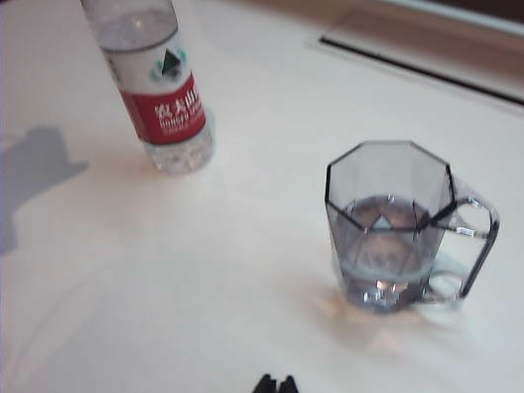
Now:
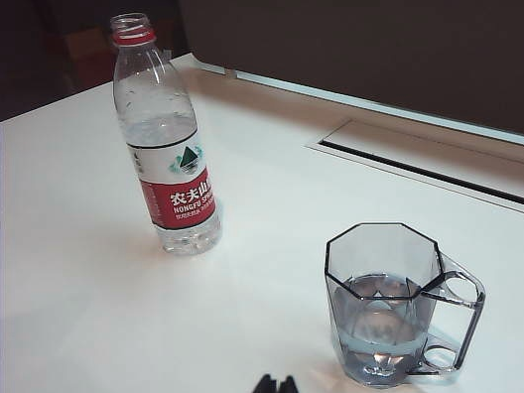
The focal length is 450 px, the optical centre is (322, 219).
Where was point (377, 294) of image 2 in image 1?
[381, 219]
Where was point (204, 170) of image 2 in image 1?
[190, 77]
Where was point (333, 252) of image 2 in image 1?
[335, 177]
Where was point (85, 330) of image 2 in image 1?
[76, 254]
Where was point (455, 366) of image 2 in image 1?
[460, 295]
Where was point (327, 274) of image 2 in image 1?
[327, 201]
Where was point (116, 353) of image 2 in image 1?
[110, 278]
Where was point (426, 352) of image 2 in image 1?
[431, 278]
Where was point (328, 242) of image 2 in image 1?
[329, 166]
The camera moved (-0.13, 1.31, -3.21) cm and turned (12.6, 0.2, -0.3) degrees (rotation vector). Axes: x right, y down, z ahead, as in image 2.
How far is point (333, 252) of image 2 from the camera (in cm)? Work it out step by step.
Match in image 1: (335, 177)
Lens distortion: small
Without the rotation = (335, 177) rotated by (-12.6, -0.2, 0.3) degrees = (333, 276)
Parallax in y = 276 - 252 = 24 px
Pixels from centre = 276 - 219 = 57 px
Depth = (focal length · move down - pixels from centre · move ahead) / parallax = (450 · 1.31 - 57 · (-3.21)) / 24 = (589.5 - (-182.97)) / 24 = 772.47 / 24 = 32.2 cm
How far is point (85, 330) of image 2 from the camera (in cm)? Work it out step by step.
Match in image 1: (76, 254)
Lens distortion: small
Without the rotation = (76, 254) rotated by (-12.6, -0.2, 0.3) degrees = (63, 356)
Parallax in y = 356 - 330 = 26 px
Pixels from centre = 356 - 219 = 137 px
Depth = (focal length · move down - pixels from centre · move ahead) / parallax = (450 · 1.31 - 137 · (-3.21)) / 26 = (589.5 - (-439.77)) / 26 = 1029.27 / 26 = 39.6 cm
